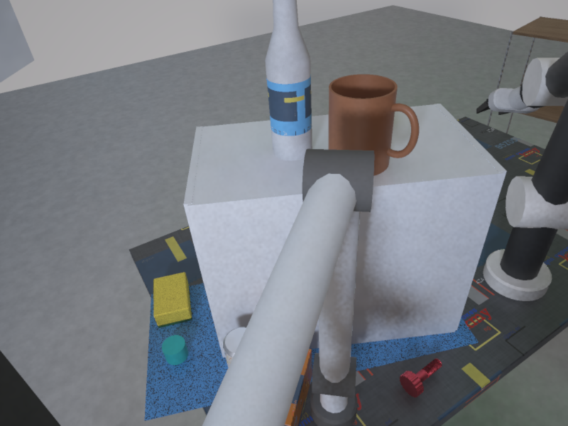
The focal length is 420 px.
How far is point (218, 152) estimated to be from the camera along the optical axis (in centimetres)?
64.6

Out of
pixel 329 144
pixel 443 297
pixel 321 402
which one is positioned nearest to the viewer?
pixel 329 144

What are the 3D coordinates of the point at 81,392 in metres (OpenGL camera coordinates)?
(-0.736, -0.651, -1.517)

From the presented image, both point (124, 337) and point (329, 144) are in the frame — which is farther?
point (124, 337)

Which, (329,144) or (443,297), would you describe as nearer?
(329,144)

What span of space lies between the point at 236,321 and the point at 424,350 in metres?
0.336

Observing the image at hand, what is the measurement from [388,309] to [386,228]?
18.2cm

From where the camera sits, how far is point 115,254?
210.0 centimetres

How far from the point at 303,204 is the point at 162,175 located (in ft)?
8.129

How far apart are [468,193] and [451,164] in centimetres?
4.6

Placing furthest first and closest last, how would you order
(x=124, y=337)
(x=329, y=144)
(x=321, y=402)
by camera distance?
(x=124, y=337) → (x=321, y=402) → (x=329, y=144)

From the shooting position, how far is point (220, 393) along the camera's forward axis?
0.230 meters

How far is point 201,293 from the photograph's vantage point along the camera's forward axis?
87.4cm

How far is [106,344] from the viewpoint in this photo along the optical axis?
167.4cm

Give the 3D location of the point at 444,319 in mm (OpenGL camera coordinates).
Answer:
(284, -189, -738)

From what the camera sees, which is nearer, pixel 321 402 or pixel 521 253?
pixel 321 402

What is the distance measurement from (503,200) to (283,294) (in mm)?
976

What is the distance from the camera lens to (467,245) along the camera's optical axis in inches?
24.81

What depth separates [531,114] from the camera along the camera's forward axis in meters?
1.717

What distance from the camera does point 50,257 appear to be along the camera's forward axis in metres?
2.113

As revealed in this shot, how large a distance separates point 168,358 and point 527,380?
1.314 meters

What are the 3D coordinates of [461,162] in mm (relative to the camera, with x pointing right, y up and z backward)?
(248, 71, -582)

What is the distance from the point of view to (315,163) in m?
0.355
